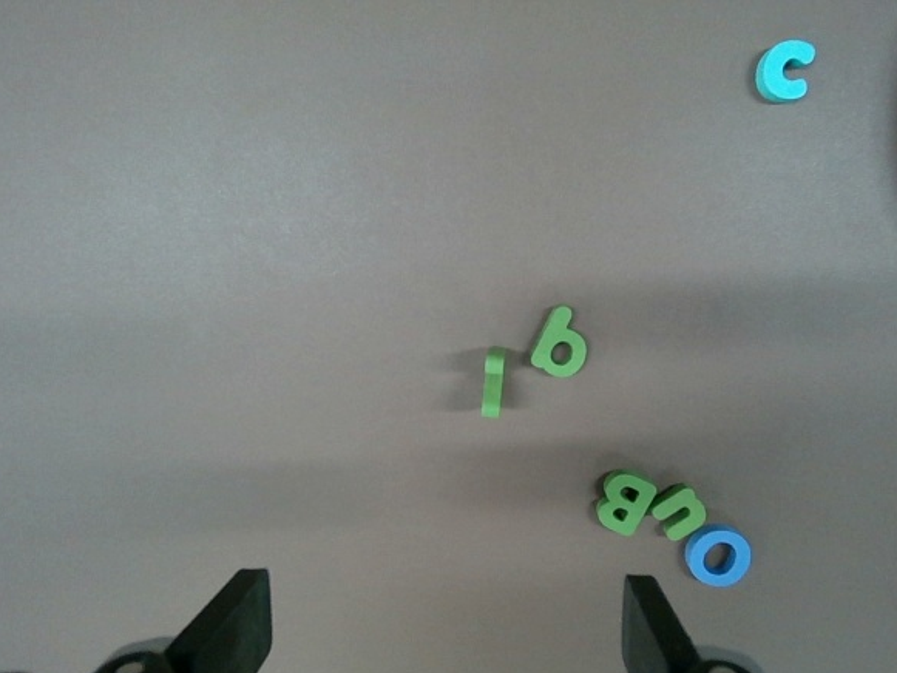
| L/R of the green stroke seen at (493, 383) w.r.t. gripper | right |
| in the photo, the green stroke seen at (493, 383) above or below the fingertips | above |
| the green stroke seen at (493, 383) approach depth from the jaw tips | 129 mm |
